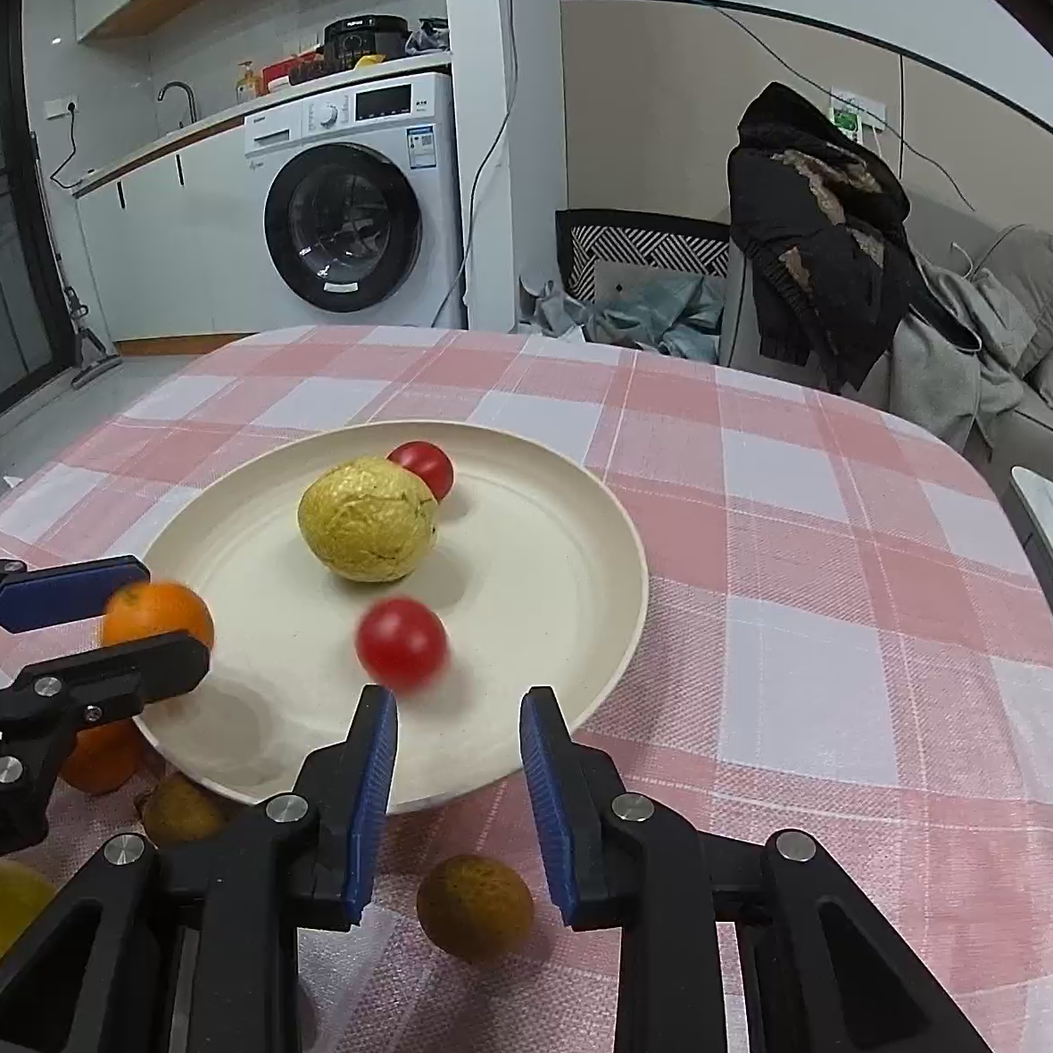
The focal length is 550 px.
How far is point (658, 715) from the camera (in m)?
0.166
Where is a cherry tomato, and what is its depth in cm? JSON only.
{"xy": [402, 642], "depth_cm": 15.9}
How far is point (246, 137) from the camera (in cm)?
110.0
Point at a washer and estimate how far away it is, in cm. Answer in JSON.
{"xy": [356, 214], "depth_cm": 136.9}
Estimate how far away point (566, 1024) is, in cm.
10.0
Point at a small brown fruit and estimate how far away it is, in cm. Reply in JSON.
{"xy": [474, 907], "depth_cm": 10.7}
